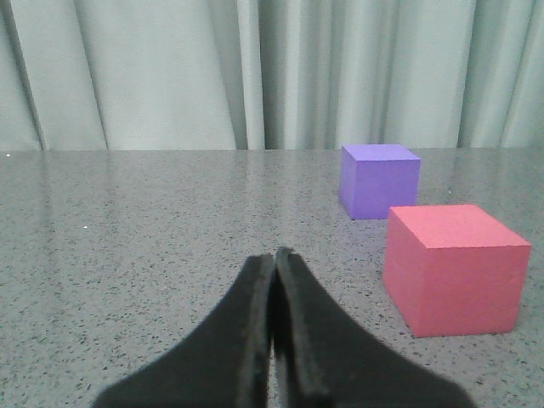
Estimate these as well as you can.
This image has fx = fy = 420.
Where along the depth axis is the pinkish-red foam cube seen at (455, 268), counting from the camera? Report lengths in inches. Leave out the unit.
9.1
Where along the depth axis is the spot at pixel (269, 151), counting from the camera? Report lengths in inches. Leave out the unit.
25.4
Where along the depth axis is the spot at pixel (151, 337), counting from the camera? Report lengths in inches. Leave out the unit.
9.7
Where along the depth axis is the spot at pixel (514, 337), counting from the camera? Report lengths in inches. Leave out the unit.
9.7
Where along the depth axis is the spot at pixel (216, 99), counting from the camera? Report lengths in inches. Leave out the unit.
25.0
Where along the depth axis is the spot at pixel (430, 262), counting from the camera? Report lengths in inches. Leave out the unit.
9.1
